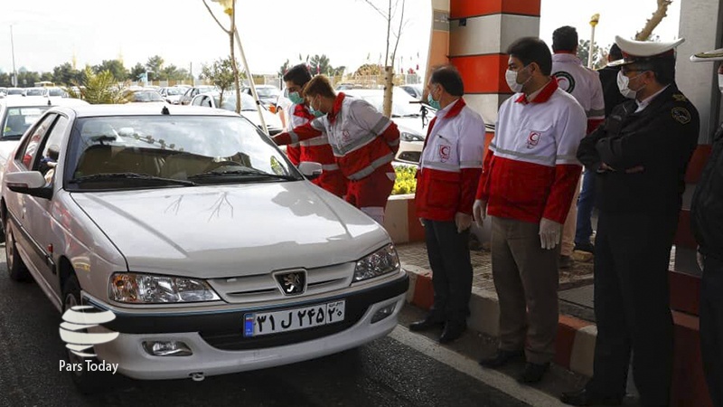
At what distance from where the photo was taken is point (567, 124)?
3.61 m

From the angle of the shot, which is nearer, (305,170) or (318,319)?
(318,319)

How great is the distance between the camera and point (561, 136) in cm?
361

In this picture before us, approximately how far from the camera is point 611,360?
345 centimetres

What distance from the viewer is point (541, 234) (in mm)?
3650

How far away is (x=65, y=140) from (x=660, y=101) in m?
3.46

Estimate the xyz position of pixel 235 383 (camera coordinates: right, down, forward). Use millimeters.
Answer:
(-692, 989, 3805)

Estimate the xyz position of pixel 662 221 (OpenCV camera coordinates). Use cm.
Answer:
(138, 8, 318)

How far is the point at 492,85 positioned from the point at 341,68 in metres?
59.6

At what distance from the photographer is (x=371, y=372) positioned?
4.01m

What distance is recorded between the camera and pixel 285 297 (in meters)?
3.28

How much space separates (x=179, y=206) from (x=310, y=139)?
7.05 ft

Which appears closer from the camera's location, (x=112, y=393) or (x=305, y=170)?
(x=112, y=393)

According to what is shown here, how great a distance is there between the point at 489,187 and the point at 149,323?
205 centimetres

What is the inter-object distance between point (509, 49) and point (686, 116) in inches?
43.3

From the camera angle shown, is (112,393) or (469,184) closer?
(112,393)

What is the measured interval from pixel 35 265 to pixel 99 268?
162 centimetres

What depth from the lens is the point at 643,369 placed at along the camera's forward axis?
10.8 ft

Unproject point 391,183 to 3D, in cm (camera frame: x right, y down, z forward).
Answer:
(23, -16, 530)

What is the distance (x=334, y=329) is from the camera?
11.4 ft

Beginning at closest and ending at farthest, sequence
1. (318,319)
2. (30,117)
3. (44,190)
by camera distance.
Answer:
(318,319)
(44,190)
(30,117)

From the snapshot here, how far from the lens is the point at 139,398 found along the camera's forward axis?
3.60 m

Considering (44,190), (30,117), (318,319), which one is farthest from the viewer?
(30,117)
